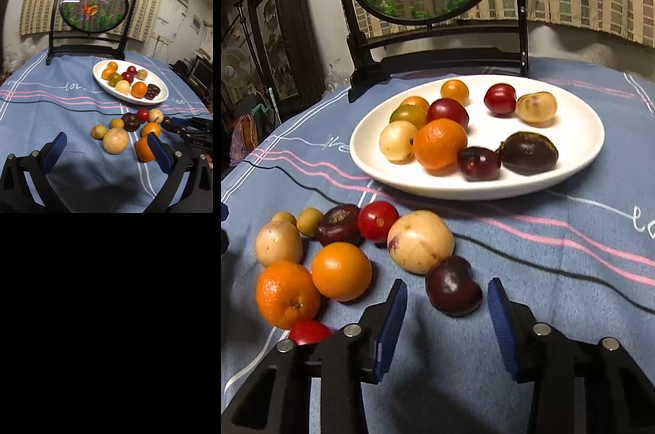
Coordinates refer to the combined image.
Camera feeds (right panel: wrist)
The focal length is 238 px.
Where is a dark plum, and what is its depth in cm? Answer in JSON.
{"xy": [452, 285], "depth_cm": 11.8}
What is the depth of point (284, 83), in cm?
113.3
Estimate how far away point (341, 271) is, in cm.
12.3
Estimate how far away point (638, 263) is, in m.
0.118
